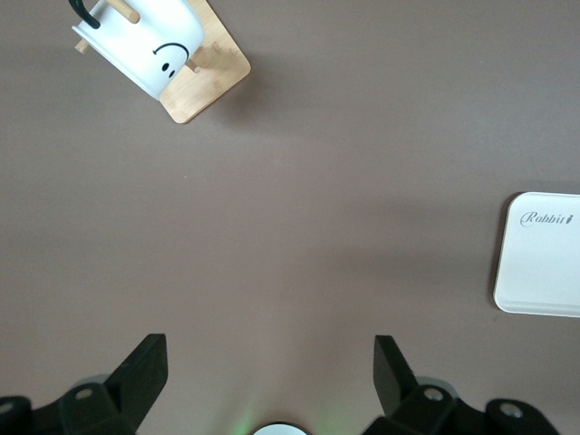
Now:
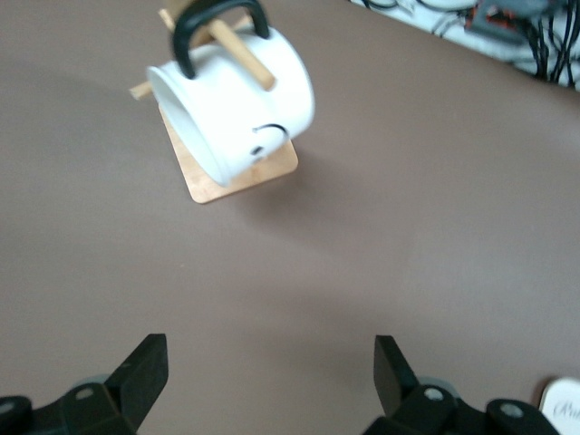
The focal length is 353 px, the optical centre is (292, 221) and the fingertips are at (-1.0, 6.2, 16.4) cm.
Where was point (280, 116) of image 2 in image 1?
[170, 36]
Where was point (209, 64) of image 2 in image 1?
[105, 13]
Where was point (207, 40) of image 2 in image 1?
out of view
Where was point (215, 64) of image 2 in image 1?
[108, 12]
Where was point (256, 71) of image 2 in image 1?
[123, 11]
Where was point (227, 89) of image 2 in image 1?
[121, 28]
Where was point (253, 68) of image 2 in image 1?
[120, 10]
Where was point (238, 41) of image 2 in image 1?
out of view
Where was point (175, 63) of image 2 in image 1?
[83, 20]
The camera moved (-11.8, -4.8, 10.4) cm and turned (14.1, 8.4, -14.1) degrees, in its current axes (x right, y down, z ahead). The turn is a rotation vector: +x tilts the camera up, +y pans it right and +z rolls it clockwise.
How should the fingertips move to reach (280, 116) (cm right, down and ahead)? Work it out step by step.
Match in image 1: (170, 36)
Lens distortion: small
Corrected for the turn = (170, 36) rotated by (-14.1, -8.4, 14.1) degrees = (162, 101)
Disparity in x = 162 − 280 = -118 px
Pixels from centre = 162 − 292 = -130 px
Depth = (focal length × move right − pixels from centre × move ahead) ÷ disparity = (353 × (-11.8) − (-130) × 10.4) ÷ (-118) = (-4165.4 − (-1352)) ÷ (-118) = -2813.4 ÷ (-118) = 23.8 cm
Right of the camera = (x − centre x) × depth ÷ focal length = (280 − 292) × 23.8 ÷ 353 = -0.8 cm
Down from the camera = (y − centre y) × depth ÷ focal length = (116 − 221) × 23.8 ÷ 353 = -7.1 cm
Offset = (right, down, depth) − fingertips = (-0.8, -7.1, 23.8) − (-1.0, 6.2, 16.4) = (0.2, -13.3, 7.4) cm
Would the fingertips close on that exact spot? no
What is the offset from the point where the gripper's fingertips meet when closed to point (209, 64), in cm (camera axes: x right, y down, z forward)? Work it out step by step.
Match in image 1: (105, 13)
Lens distortion: small
Corrected for the turn = (105, 13) rotated by (-14.1, -8.4, 14.1) degrees = (107, 64)
Disparity in x = 107 − 209 = -102 px
Pixels from centre = 107 − 292 = -185 px
Depth = (focal length × move right − pixels from centre × move ahead) ÷ disparity = (353 × (-11.8) − (-185) × 10.4) ÷ (-102) = (-4165.4 − (-1924)) ÷ (-102) = -2241.4 ÷ (-102) = 22.0 cm
Right of the camera = (x − centre x) × depth ÷ focal length = (209 − 292) × 22.0 ÷ 353 = -5.2 cm
Down from the camera = (y − centre y) × depth ÷ focal length = (64 − 221) × 22.0 ÷ 353 = -9.8 cm
Offset = (right, down, depth) − fingertips = (-5.2, -9.8, 22.0) − (-1.0, 6.2, 16.4) = (-4.2, -16.0, 5.6) cm
Would the fingertips close on that exact spot? no
